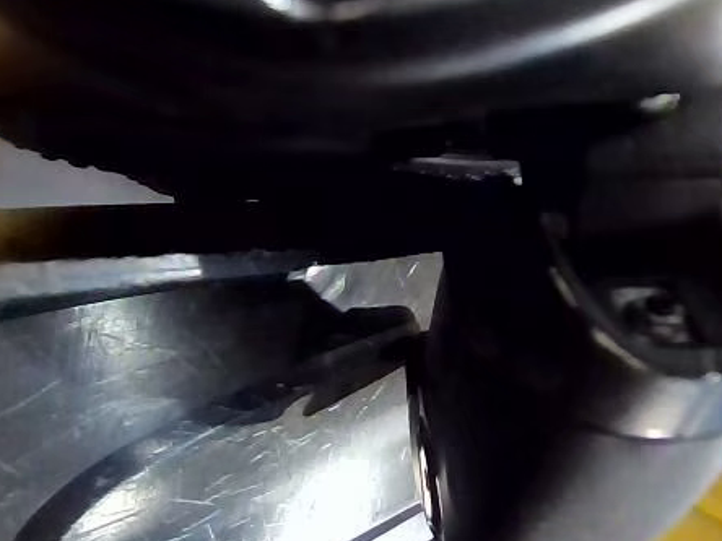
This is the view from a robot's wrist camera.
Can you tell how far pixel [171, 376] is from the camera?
0.071 m.

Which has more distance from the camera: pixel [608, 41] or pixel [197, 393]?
Pixel [197, 393].

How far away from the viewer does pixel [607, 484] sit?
0.059 m.

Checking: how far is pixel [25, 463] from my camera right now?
0.062 m.

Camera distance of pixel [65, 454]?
0.066 m.

